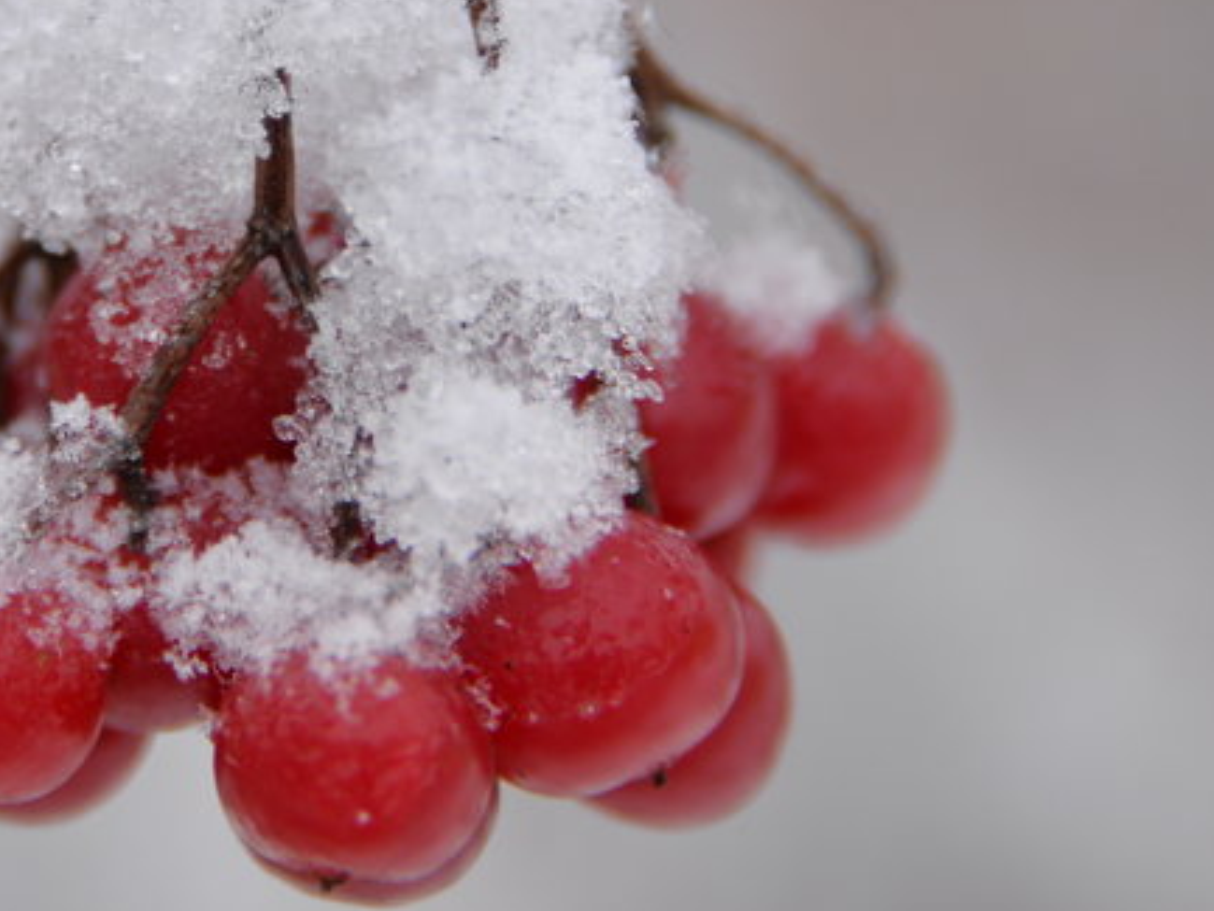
Query: i need the depth for the clump of snow at 169,147
Use mm.
Result: about 90 millimetres
Query: If I drew a straight line from the snow-covered berry cluster at 287,348 to the clump of snow at 169,147, how long would it be? Use mm.
Result: about 9 millimetres
Query: Compute the real length of the snow-covered stem at 217,298. Use mm.
Result: about 15 millimetres
